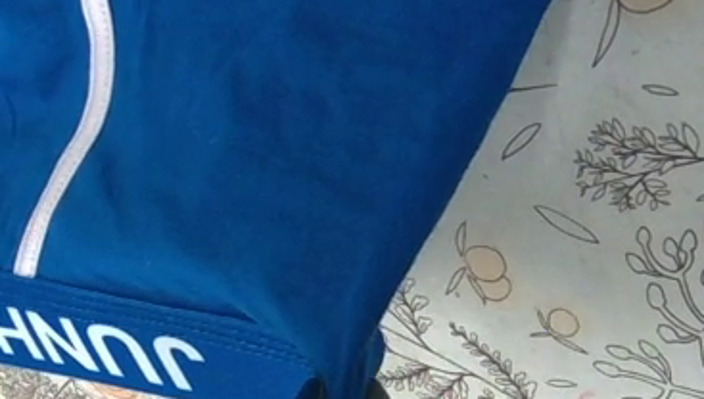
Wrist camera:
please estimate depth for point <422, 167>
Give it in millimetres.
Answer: 165
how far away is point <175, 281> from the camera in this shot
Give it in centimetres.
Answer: 19.2
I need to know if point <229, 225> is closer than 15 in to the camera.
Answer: Yes.
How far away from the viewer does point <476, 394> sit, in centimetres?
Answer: 19.4
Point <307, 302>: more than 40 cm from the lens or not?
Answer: No.
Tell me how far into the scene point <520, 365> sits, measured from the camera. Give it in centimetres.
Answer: 18.3
